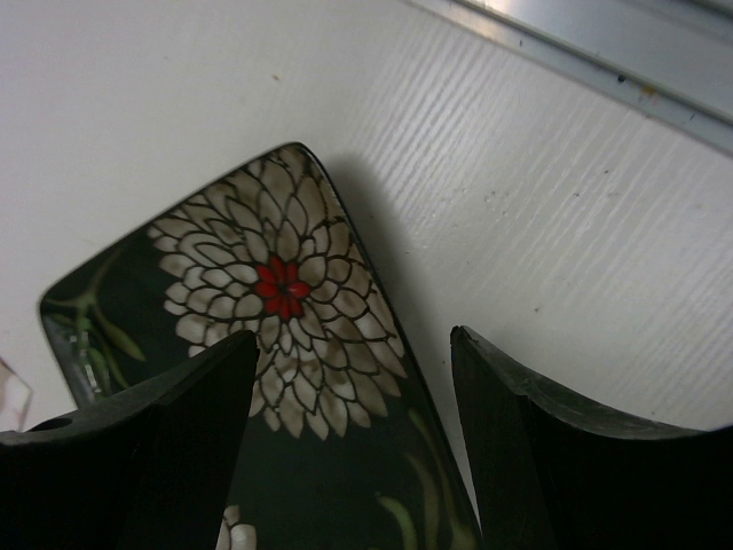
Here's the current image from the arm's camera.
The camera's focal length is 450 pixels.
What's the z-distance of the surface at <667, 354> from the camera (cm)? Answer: 16.2 cm
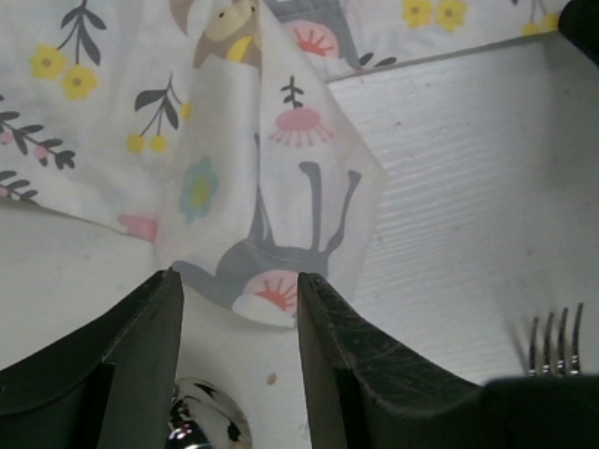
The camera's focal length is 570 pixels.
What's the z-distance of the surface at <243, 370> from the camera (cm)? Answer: 25.9 cm
